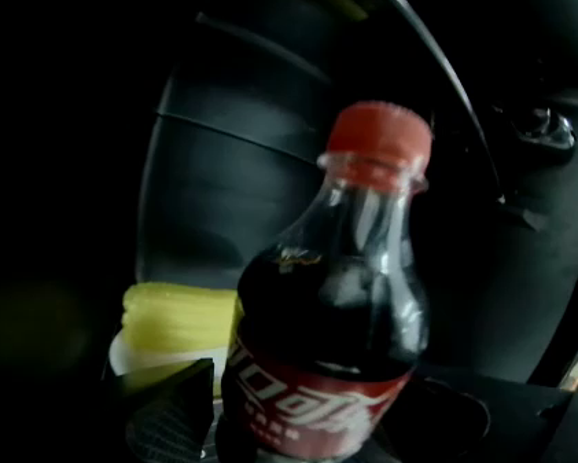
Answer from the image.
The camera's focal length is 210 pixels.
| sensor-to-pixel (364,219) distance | 48 mm |
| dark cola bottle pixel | (332,318) |
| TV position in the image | TV not found |
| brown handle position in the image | not in view |
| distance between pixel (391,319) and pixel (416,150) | 42 mm |
